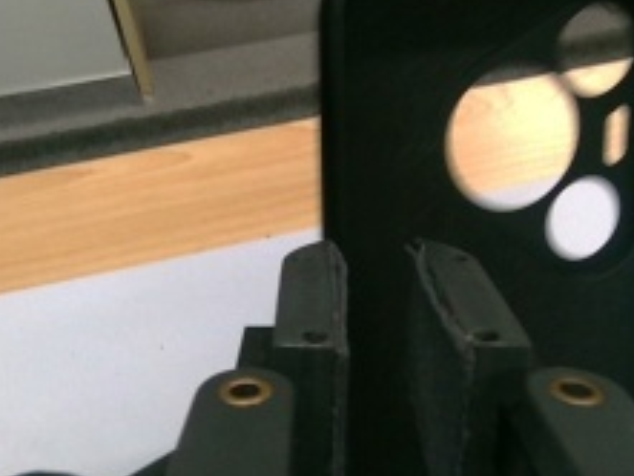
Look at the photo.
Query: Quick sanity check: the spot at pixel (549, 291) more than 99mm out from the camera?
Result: Yes.
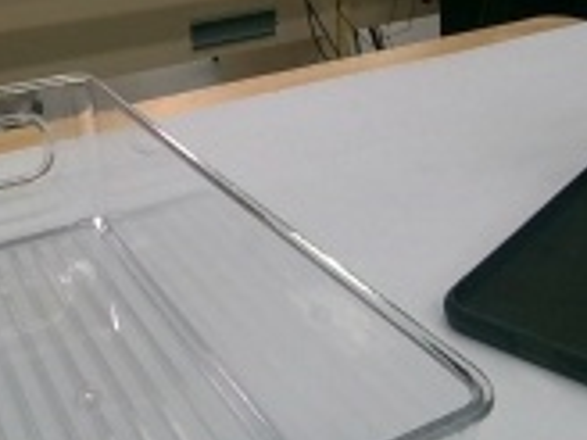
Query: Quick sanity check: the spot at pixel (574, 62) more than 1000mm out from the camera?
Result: No.
